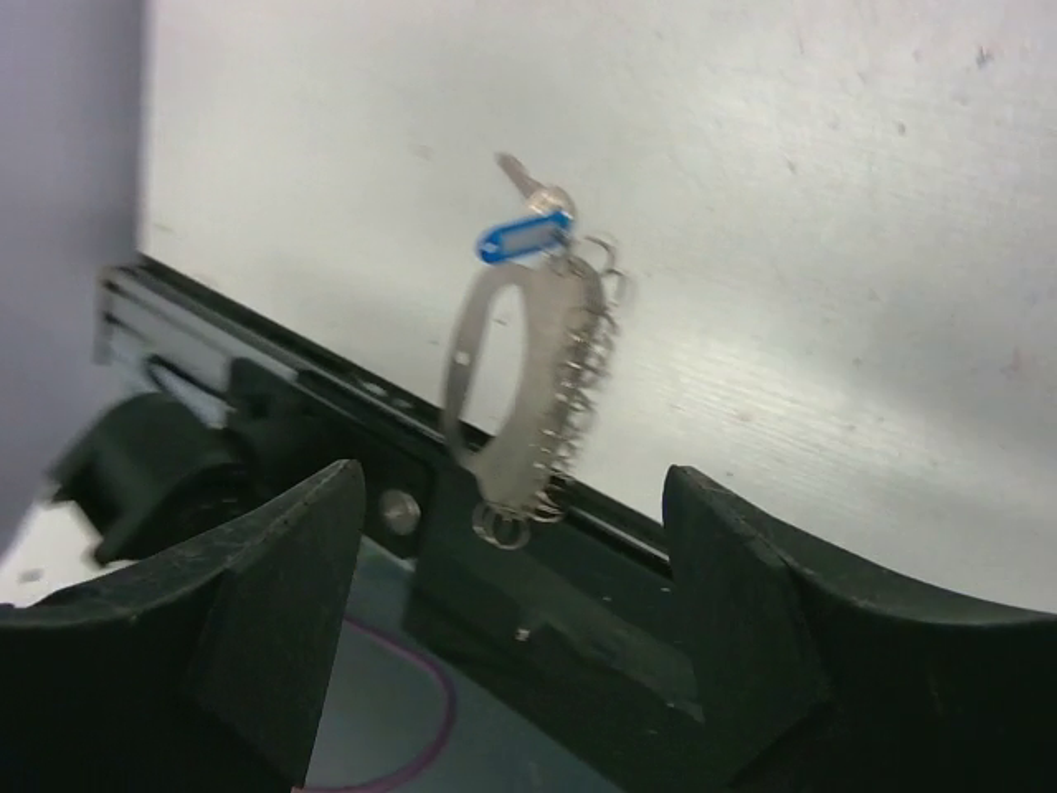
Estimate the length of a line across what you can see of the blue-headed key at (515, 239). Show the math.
True size ≈ 5.1 cm
Endpoints: (477, 249), (571, 225)
Size in the image = √((571 − 477)² + (249 − 225)²) = 97 px
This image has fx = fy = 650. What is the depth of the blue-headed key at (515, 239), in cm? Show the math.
Distance = focal length × true size / size in the image = 650 × 5.1 / 97 = 34.2 cm
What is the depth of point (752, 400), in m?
0.29
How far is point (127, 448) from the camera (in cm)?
33.3
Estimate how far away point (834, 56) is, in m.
0.25
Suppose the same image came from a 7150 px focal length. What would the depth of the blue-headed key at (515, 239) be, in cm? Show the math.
Distance = focal length × true size / size in the image = 7150 × 5.1 / 97 = 375.9 cm
